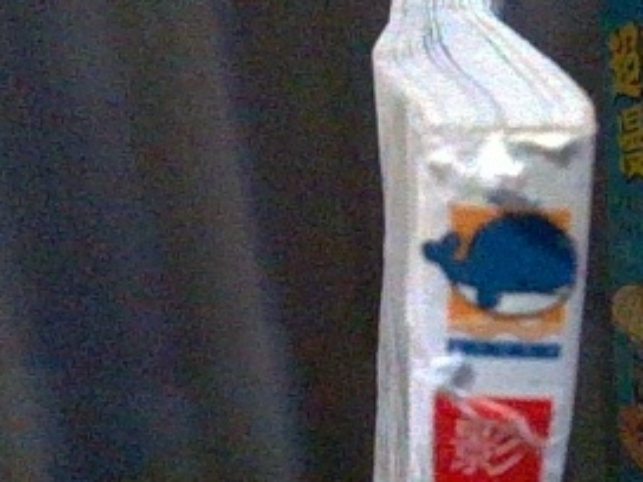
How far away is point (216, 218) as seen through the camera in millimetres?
529

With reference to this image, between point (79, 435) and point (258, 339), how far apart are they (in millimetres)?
120

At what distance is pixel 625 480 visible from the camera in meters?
0.423

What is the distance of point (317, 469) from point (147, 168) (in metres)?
0.201

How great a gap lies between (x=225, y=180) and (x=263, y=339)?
9.2cm

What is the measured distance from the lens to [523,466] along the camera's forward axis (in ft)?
0.194

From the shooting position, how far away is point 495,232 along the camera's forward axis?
5.8 cm

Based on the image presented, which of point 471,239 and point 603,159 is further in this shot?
point 603,159

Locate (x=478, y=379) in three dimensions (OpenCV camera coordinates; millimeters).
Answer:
(10, 9, 59)

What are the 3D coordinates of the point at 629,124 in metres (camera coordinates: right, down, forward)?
(0.119, -0.045, 0.366)

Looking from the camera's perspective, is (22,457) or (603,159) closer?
(603,159)

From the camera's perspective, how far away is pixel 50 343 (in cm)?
53.6

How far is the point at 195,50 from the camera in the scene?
51.2 centimetres

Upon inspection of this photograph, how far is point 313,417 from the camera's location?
552 mm

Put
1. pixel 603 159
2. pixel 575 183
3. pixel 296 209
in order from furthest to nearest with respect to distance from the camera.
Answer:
1. pixel 296 209
2. pixel 603 159
3. pixel 575 183

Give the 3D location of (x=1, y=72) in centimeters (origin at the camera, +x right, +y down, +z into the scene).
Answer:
(-16.5, -8.6, 50.9)

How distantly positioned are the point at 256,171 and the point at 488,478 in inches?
18.56

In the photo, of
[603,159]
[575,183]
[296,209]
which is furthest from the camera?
[296,209]

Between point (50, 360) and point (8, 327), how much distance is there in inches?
1.16

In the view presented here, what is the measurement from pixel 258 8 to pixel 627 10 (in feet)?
0.701

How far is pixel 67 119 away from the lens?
0.515 m

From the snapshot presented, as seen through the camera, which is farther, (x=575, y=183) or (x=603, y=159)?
(x=603, y=159)

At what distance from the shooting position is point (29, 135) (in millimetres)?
516
